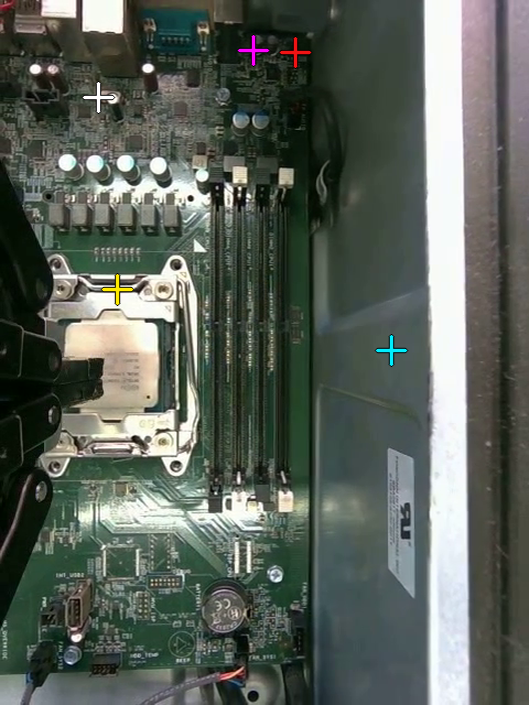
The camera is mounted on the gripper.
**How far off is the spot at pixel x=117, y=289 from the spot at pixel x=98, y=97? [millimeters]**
93

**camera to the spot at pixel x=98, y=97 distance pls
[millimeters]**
204

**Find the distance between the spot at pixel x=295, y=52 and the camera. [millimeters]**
211

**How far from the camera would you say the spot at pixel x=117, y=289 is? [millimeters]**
198

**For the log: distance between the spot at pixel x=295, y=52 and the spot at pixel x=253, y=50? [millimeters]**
21

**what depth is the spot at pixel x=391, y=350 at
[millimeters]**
113

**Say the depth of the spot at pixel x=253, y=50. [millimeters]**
208

